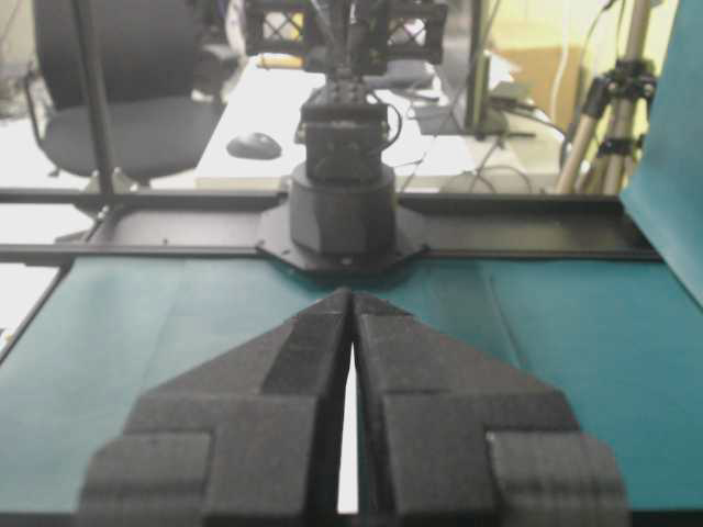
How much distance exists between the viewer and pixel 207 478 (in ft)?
0.257

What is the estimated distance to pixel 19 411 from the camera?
571 millimetres

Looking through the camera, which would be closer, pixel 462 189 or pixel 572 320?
pixel 572 320

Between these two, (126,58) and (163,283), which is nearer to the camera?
(163,283)

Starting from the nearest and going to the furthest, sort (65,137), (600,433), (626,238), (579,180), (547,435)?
(547,435), (600,433), (626,238), (579,180), (65,137)

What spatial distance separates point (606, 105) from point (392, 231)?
44.4cm

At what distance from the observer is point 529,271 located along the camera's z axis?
0.783 metres

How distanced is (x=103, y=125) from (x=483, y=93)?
783 millimetres

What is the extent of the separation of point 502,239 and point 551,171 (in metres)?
0.372

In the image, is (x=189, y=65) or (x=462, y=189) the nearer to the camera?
(x=462, y=189)

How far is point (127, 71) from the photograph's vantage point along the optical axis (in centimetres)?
206.5

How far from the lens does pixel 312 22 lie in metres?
0.693

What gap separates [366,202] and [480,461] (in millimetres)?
690

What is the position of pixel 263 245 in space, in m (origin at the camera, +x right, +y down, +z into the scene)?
(-0.094, -0.034, 0.800)

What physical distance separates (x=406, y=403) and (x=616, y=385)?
0.573 meters

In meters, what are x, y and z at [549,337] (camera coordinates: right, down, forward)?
(0.191, 0.058, 0.672)

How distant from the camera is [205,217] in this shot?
898mm

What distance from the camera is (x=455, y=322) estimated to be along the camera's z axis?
2.269ft

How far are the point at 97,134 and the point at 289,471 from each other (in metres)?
0.862

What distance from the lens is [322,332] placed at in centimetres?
12.0

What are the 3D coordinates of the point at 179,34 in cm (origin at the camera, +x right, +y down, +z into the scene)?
(-49.0, -70.6, 208.6)

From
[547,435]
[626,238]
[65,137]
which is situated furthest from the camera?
[65,137]

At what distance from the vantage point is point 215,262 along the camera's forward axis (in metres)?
0.787
